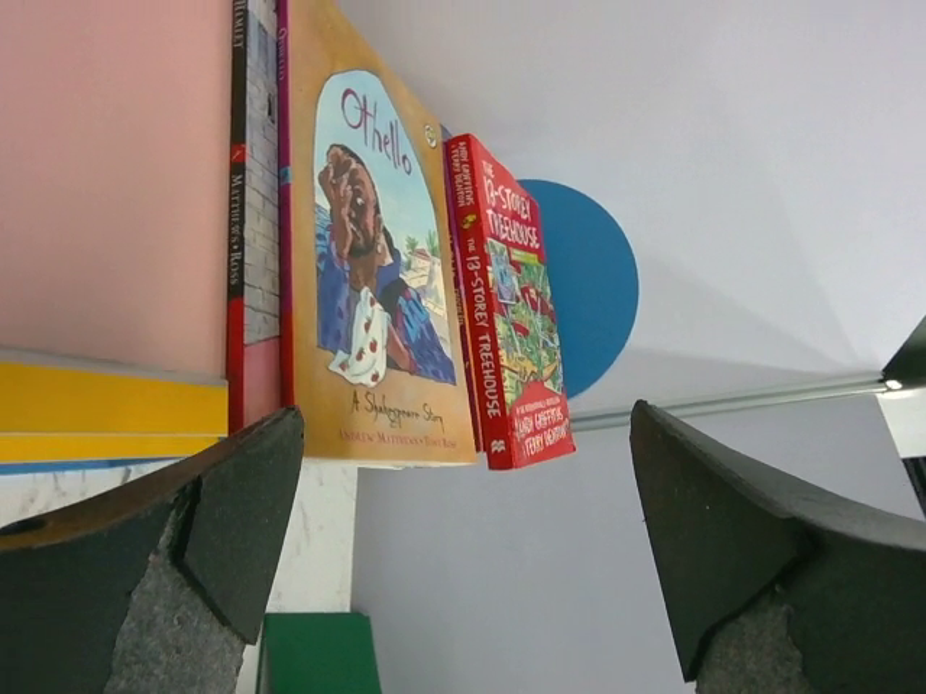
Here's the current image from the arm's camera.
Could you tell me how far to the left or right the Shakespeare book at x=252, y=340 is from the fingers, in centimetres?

Left: 6 centimetres

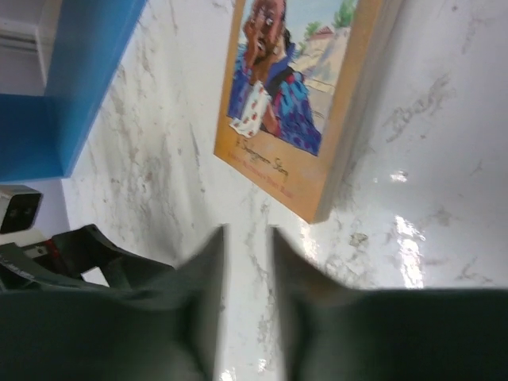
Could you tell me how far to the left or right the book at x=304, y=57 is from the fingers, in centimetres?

Right: 3 centimetres

